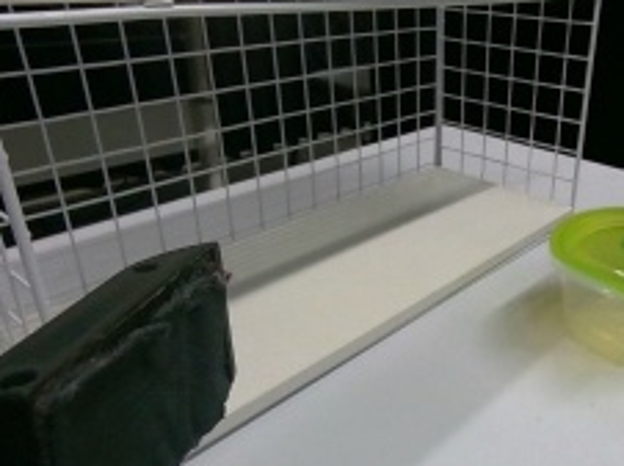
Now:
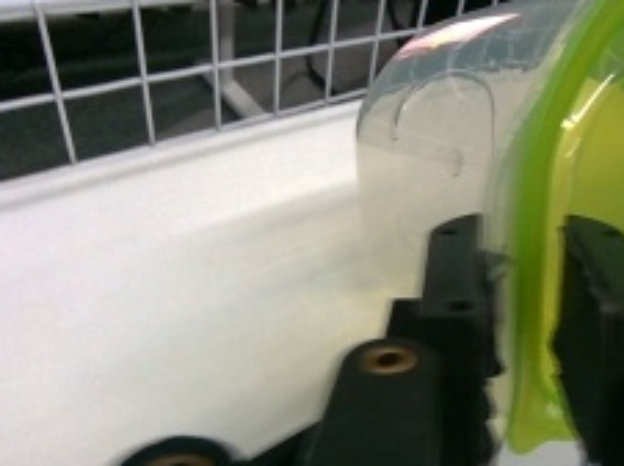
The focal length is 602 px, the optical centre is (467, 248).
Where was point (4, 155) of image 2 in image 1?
hidden
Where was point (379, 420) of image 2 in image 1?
on the gripper
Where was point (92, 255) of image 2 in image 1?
out of view
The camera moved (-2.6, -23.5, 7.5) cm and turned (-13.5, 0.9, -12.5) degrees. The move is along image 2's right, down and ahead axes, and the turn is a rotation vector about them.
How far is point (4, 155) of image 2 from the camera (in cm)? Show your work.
Same point in image 1: hidden, so can't triangulate
Depth by eye ≈ 137.5 cm
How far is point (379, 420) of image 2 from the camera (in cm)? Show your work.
Same point in image 1: it moves with the camera, so can't triangulate
Depth by eye ≈ 5.8 cm
